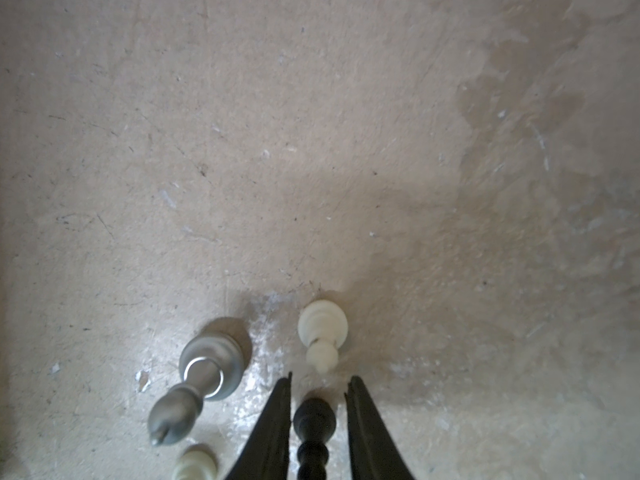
Operator: How far away from the viewer does the spot at (69, 79) sit? Round it.
Robot: 4 inches
Operator: How much is the distance from the spot at (69, 79) to the spot at (10, 362)? Round it.
Robot: 4 inches
Operator: Determine the distance from the spot at (246, 212) to the spot at (421, 119). Round it.
Robot: 3 inches
Operator: Along the viewing direction, how far away is the spot at (246, 212)? Round it.
Robot: 4 inches
Operator: The spot at (421, 119) is how far from the camera? Round it.
Robot: 4 inches
Operator: Checking: how far is the spot at (365, 213) from my camera right now? Round it.
Robot: 4 inches
Operator: Determine the distance from the spot at (469, 175) to the spot at (346, 134). Round it.
Robot: 2 inches
